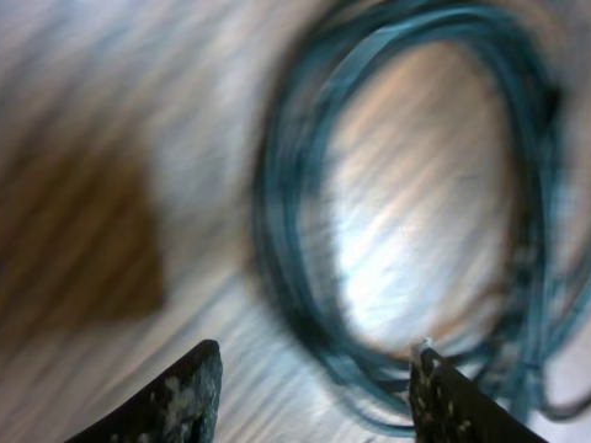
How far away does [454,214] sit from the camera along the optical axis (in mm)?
145

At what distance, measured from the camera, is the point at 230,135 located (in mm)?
104

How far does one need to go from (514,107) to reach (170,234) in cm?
12.8

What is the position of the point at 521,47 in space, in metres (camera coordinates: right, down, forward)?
(0.081, -0.062, 0.137)

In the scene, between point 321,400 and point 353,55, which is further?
point 321,400

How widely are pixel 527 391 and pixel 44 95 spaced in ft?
0.777

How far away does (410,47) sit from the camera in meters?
0.119

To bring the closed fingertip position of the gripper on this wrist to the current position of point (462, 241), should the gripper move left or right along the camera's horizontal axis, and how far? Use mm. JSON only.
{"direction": "right", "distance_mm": 59}

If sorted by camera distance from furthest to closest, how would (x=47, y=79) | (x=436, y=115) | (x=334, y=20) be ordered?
(x=436, y=115) → (x=334, y=20) → (x=47, y=79)

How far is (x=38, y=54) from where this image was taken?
0.084 metres

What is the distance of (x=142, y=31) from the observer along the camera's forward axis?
0.090m

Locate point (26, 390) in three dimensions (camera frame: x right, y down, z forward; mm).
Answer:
(-65, 41, 100)

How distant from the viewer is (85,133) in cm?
9.1

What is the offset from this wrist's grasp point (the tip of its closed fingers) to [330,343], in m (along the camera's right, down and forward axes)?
(0.007, 0.008, 0.041)

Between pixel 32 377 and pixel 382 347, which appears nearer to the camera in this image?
pixel 32 377

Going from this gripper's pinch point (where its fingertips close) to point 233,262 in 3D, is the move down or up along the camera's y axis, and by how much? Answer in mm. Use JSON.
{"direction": "up", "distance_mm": 22}

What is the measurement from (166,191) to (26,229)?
31mm

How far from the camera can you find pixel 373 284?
13.7cm

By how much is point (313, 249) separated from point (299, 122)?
38 mm

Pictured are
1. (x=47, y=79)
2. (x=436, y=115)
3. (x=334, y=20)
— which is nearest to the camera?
(x=47, y=79)

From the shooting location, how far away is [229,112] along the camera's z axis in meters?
0.102

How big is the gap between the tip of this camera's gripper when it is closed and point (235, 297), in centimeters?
3.4

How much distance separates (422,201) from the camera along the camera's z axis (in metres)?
0.136

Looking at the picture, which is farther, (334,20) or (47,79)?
(334,20)

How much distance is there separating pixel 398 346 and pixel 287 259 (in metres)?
0.063

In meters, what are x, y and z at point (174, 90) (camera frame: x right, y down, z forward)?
(-0.028, -0.031, 0.096)

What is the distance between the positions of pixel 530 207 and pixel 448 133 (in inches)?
2.34
